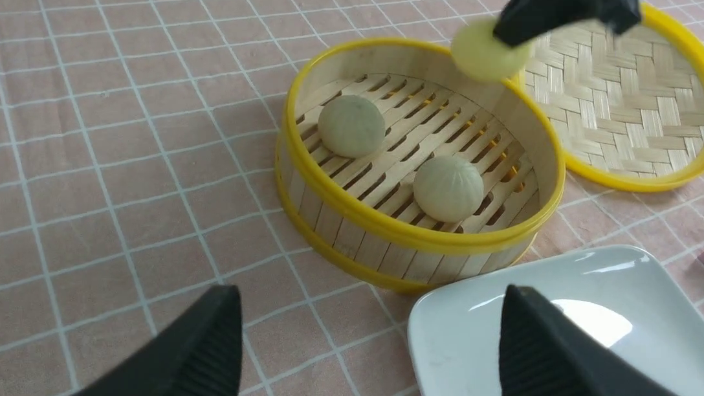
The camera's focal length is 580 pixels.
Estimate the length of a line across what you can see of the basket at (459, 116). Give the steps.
Actual size ≈ 19.6 cm
Opposite edges: (285, 105), (538, 230)
Size in pixels = √((538 − 285)² + (230 − 105)²) = 282 px
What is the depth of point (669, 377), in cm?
41.0
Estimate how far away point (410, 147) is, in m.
0.476
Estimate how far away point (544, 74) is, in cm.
60.3
